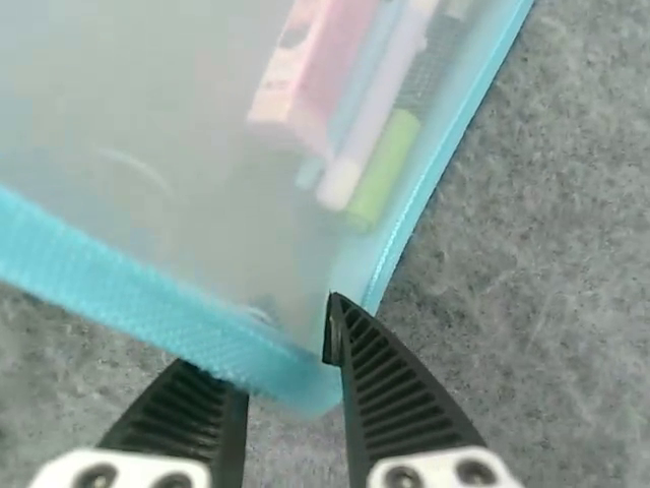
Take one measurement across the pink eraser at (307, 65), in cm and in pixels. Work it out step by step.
Physical size ≈ 2.5 cm
Edges: (273, 55), (345, 77)
Size in the image = √((345 − 273)² + (77 − 55)²) = 75 px
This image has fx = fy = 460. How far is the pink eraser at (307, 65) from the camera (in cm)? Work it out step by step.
Distance from the camera = focal length × physical size ÷ size in the image = 460 × 2.5 ÷ 75 = 15.3 cm
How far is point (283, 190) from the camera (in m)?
0.149
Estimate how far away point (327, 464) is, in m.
0.153
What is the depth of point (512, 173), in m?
0.170
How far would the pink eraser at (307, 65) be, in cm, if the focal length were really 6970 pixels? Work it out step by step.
Distance from the camera = focal length × physical size ÷ size in the image = 6970 × 2.5 ÷ 75 = 232.3 cm
